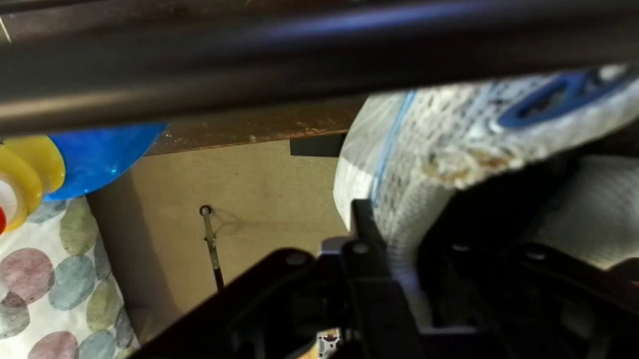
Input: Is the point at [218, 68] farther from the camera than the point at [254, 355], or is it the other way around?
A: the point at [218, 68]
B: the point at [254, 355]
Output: B
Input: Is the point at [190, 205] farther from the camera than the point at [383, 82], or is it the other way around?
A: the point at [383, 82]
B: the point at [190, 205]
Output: B
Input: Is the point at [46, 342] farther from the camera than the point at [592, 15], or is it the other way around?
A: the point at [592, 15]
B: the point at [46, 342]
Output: B
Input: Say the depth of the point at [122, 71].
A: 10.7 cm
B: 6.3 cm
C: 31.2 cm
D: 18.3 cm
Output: B
